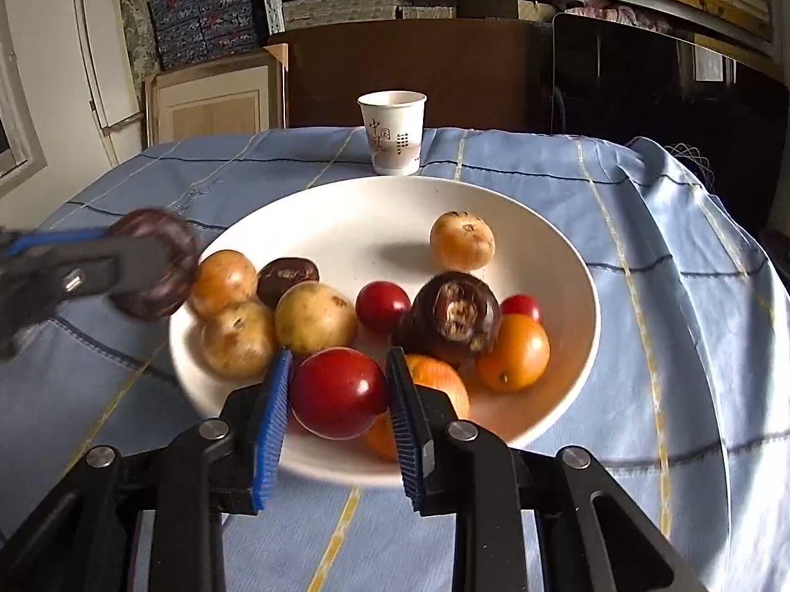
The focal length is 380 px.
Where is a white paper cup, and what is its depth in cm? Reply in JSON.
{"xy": [390, 114], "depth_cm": 36.3}
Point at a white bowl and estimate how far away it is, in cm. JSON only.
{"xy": [366, 229], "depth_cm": 31.1}
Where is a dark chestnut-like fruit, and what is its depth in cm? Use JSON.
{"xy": [158, 302], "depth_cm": 12.7}
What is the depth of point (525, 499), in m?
0.064
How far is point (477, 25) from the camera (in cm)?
93.7
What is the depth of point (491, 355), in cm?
16.1
